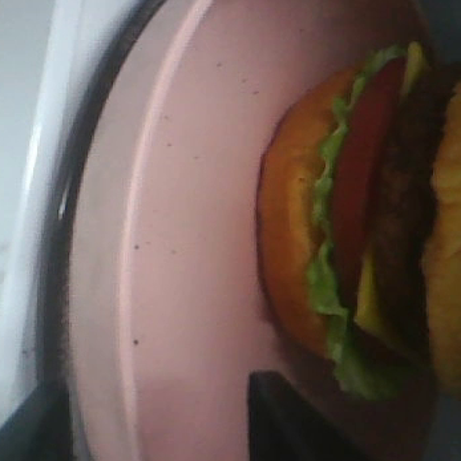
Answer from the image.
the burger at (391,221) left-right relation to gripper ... right
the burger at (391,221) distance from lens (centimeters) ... 18
